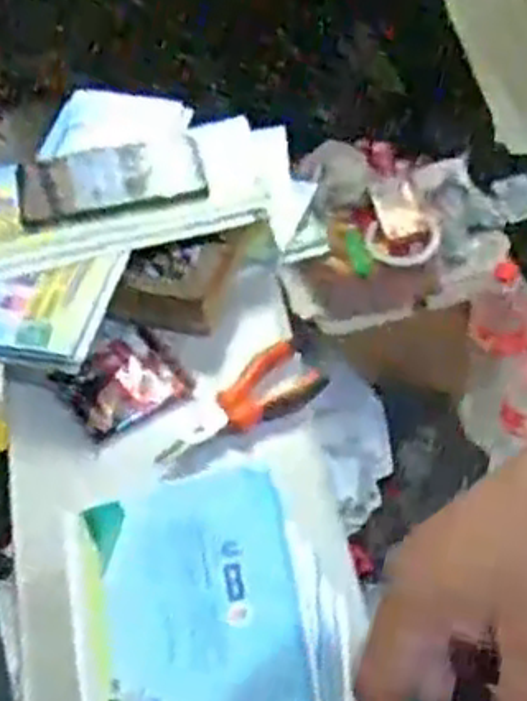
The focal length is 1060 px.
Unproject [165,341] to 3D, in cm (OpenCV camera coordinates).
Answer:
(-8.3, -0.7, 91.9)

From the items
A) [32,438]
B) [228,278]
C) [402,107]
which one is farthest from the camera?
[402,107]

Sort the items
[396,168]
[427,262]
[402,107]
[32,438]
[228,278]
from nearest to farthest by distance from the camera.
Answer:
[32,438], [228,278], [427,262], [396,168], [402,107]

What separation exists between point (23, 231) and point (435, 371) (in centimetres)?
72.9

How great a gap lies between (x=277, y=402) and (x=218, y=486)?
8.98 inches

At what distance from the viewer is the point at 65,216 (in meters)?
0.966

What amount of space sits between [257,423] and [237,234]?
7.59 inches

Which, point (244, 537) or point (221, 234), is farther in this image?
point (221, 234)

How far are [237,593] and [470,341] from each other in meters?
0.973

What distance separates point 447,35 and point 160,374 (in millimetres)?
953

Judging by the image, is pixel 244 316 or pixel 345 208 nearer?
pixel 244 316

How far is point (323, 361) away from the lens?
1527 millimetres

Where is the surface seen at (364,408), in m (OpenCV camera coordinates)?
(0.145, 0.084, 1.517)

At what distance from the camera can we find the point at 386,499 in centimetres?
144.7

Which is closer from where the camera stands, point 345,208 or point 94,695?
point 94,695

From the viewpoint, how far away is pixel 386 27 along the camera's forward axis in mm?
1625

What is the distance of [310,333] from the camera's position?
1515 millimetres

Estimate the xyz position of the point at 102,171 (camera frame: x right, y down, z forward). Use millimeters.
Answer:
(-144, -160, 1002)

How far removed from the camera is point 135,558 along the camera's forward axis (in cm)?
62.0

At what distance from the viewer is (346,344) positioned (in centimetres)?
152.2

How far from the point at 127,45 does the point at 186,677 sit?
1.403 m

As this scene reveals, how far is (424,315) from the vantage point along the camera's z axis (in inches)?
58.21

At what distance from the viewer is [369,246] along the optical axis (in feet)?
4.678
